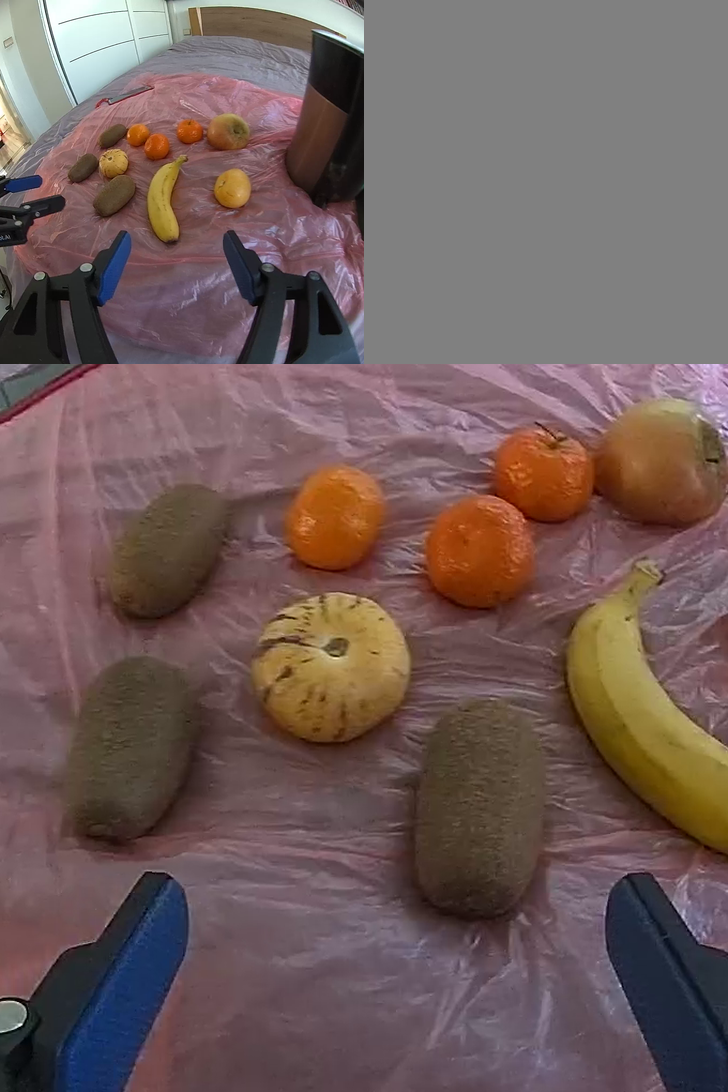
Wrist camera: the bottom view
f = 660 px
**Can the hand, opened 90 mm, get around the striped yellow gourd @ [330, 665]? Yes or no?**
yes

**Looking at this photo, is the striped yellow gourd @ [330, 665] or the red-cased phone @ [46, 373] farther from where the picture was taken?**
red-cased phone

